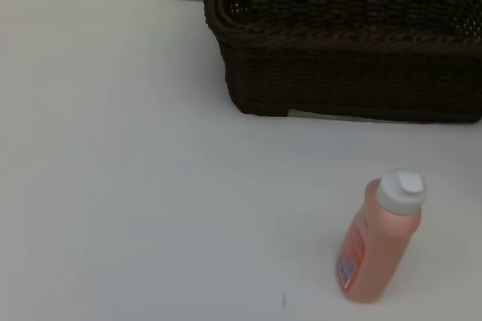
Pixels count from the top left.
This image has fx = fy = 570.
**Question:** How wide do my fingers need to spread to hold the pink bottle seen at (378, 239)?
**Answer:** It measures about 3.9 centimeters.

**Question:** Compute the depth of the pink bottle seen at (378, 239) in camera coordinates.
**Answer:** Roughly 35.0 centimeters.

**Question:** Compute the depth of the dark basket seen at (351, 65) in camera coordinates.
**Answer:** It's about 46.3 centimeters away.

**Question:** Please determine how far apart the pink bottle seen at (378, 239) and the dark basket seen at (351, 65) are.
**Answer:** Just about 17.9 centimeters.

